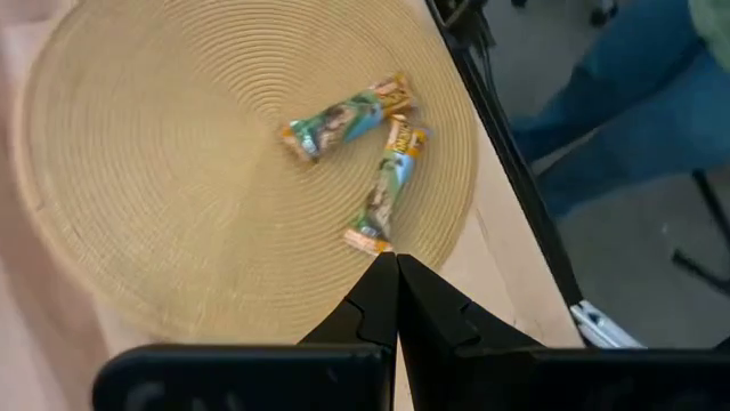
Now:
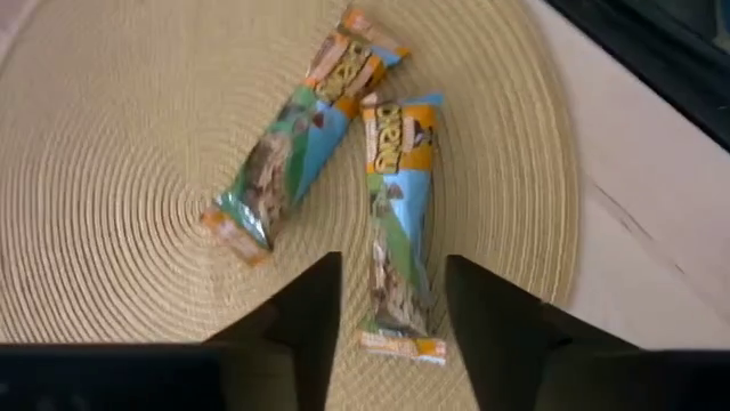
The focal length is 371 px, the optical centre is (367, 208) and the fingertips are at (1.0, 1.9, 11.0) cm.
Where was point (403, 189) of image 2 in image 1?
[403, 163]
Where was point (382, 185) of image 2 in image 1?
[393, 157]
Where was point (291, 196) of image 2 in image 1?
[342, 139]
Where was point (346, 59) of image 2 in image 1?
[396, 92]
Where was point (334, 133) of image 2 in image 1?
[376, 122]
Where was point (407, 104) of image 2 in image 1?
[416, 128]
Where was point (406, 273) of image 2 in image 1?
[392, 202]
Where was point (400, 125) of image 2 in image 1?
[410, 135]
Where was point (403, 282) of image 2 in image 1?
[389, 205]
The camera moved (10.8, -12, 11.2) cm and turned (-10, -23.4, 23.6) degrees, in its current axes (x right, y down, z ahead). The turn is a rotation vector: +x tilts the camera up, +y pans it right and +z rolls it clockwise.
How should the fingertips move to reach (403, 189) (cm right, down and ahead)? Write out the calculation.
Same point in image 1: (403, 163)
Lens distortion: small
Without the rotation = (403, 163) rotated by (10, 23.4, -23.6) degrees = (532, 39)
Shift in y = 39 − 189 = -150 px
Pixels from centre = 39 − 208 = -169 px
Depth = (focal length × move down − pixels from centre × move ahead) / shift = (371 × (-12) − (-169) × 11.2) / (-150) = (-4452 − (-1892.8)) / (-150) = -2559.2 / (-150) = 17.1 cm
Right of the camera = (x − centre x) × depth / focal length = (403 − 367) × 17.1 / 371 = 1.7 cm
Down from the camera = (y − centre y) × depth / focal length = (189 − 208) × 17.1 / 371 = -0.9 cm
From the fingertips = (right, down, depth) − fingertips = (1.7, -0.9, 17.1) − (1.0, 1.9, 11.0) = (0.7, -2.8, 6.1) cm
Between the fingers? no
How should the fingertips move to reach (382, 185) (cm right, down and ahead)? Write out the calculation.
Same point in image 1: (393, 157)
Lens distortion: small
Without the rotation = (393, 157) rotated by (10, 23.4, -23.6) degrees = (517, 39)
Shift in y = 39 − 185 = -146 px
Pixels from centre = 39 − 208 = -169 px
Depth = (focal length × move down − pixels from centre × move ahead) / shift = (371 × (-12) − (-169) × 11.2) / (-146) = (-4452 − (-1892.8)) / (-146) = -2559.2 / (-146) = 17.5 cm
Right of the camera = (x − centre x) × depth / focal length = (382 − 367) × 17.5 / 371 = 0.7 cm
Down from the camera = (y − centre y) × depth / focal length = (185 − 208) × 17.5 / 371 = -1.1 cm
From the fingertips = (right, down, depth) − fingertips = (0.7, -1.1, 17.5) − (1.0, 1.9, 11.0) = (-0.3, -3.0, 6.5) cm
Between the fingers? no
